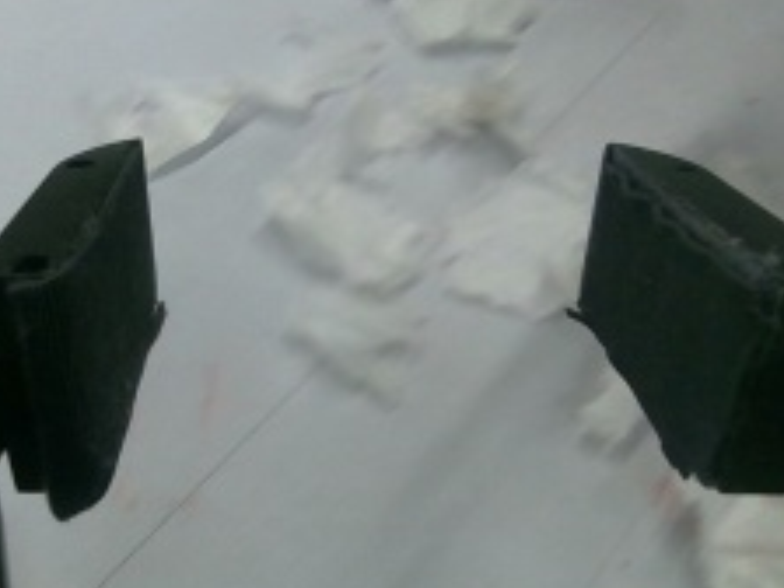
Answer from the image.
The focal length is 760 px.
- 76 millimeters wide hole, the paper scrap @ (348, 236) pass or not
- Yes.
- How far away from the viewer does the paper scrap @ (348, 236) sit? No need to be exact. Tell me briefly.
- Looks like 243 millimeters.
